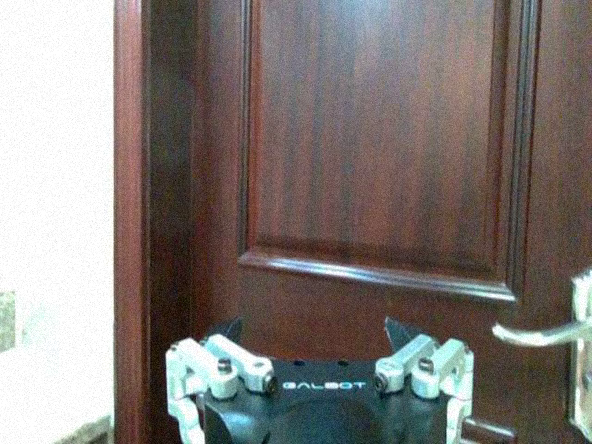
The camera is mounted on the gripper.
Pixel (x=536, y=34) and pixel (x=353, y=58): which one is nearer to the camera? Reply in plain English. I'd say pixel (x=536, y=34).
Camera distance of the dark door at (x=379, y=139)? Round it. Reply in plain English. 46cm from the camera.
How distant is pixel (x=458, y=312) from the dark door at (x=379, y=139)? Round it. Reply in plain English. My estimate is 22cm.
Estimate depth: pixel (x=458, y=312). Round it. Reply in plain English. Somewhere near 42cm.
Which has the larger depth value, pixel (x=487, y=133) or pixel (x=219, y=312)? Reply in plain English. Pixel (x=219, y=312) is farther.
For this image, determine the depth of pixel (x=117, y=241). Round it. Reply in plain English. It's 55cm away.
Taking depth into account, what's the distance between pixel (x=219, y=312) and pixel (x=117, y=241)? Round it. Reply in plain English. Looks like 21cm.
